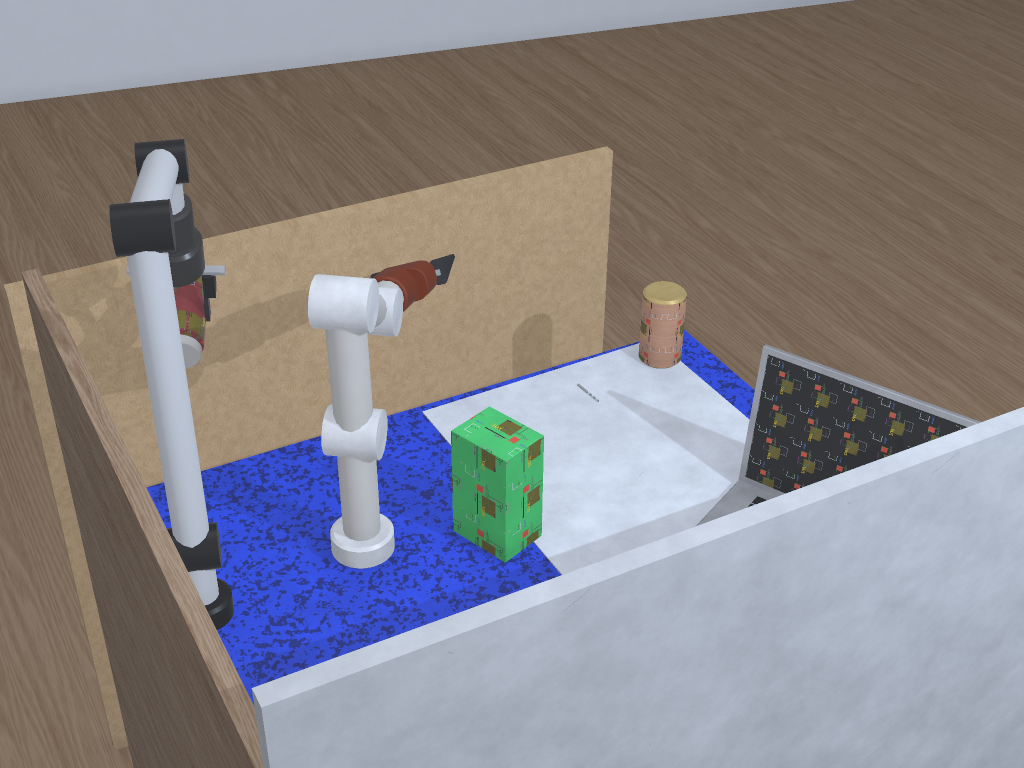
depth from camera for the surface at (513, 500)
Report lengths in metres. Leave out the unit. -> 1.72
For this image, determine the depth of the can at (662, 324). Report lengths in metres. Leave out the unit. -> 2.08
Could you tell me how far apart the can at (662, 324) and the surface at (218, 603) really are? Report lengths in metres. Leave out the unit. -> 0.80
